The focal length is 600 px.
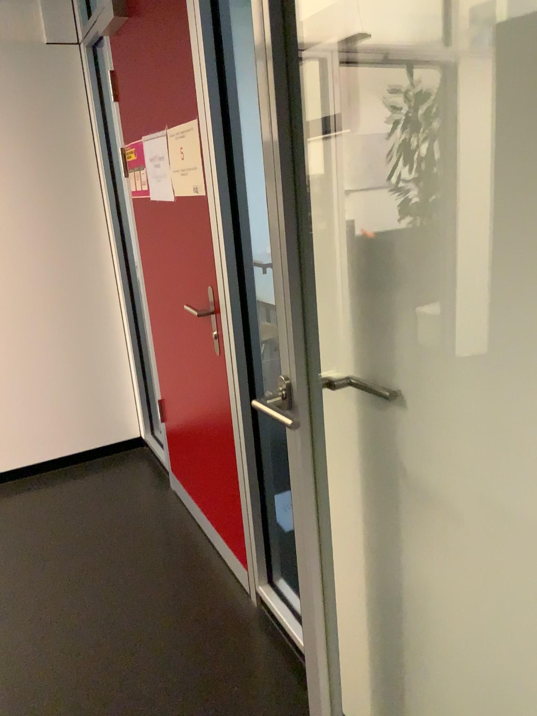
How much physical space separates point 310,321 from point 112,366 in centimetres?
243

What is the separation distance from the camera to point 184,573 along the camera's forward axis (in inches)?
90.5

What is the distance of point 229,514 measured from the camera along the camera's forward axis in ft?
7.20

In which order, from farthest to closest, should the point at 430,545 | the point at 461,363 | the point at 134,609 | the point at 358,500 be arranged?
the point at 134,609
the point at 358,500
the point at 430,545
the point at 461,363

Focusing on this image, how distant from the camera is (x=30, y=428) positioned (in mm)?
3148

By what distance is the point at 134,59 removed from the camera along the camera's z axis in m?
2.14

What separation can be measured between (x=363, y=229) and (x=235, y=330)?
76cm

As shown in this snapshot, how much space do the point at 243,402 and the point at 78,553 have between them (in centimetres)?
119

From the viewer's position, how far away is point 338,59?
1.04 m

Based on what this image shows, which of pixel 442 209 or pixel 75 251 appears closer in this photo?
pixel 442 209

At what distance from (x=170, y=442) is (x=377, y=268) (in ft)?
5.69

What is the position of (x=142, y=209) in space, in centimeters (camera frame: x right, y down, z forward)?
(-51, -57, 242)

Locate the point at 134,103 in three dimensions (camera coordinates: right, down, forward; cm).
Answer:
(-49, -91, 221)

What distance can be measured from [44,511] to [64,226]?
1.41m

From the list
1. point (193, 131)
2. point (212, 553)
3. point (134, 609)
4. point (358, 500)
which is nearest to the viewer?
point (358, 500)

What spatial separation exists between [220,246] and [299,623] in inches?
42.5

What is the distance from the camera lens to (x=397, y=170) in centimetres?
96

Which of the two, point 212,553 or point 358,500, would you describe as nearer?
point 358,500

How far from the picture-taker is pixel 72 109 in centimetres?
293

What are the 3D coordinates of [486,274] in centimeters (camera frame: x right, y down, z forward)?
(31, -11, 83)

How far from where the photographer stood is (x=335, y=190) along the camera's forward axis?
45.2 inches

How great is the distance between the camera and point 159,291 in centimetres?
242

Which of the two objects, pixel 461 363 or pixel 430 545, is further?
pixel 430 545
